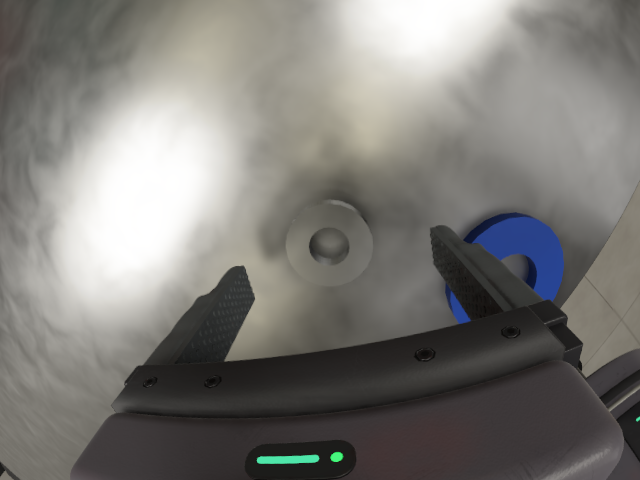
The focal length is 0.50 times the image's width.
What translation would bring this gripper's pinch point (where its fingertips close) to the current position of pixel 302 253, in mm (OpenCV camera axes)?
(-22, -6, 20)

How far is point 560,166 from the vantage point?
0.18 metres

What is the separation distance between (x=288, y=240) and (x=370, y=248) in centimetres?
5.2

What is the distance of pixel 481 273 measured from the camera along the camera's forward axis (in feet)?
0.36

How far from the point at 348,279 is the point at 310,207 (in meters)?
0.05

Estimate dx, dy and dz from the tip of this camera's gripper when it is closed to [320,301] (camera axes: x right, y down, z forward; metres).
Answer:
(-0.011, 0.030, 0.045)

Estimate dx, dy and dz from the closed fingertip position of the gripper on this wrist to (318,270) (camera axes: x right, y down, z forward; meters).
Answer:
(-0.012, 0.005, 0.023)

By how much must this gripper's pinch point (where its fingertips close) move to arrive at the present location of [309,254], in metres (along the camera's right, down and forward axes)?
(-0.018, -0.006, 0.020)

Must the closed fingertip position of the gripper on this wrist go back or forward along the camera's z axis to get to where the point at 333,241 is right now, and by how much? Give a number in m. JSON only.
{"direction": "forward", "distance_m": 0.030}

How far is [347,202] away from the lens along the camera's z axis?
0.21 m

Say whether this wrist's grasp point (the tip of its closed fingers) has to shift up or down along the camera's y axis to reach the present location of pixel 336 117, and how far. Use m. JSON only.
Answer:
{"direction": "up", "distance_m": 0.092}

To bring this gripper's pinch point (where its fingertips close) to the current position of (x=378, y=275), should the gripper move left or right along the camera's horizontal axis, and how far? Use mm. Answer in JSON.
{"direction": "right", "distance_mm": 30}

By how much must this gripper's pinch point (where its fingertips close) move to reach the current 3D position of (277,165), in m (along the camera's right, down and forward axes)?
(-0.038, -0.063, 0.016)

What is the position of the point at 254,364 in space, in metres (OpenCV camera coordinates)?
(-0.016, 0.031, 0.074)

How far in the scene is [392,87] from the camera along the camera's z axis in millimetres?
181

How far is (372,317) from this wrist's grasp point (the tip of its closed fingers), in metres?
0.07

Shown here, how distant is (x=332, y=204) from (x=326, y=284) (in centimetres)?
5.4

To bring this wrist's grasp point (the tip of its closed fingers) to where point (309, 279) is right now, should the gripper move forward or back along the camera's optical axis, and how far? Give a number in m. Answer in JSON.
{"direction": "forward", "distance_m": 0.025}

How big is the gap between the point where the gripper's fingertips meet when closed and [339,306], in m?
0.06

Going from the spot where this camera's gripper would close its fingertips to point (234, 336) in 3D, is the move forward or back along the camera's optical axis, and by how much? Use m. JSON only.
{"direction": "back", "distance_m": 0.031}
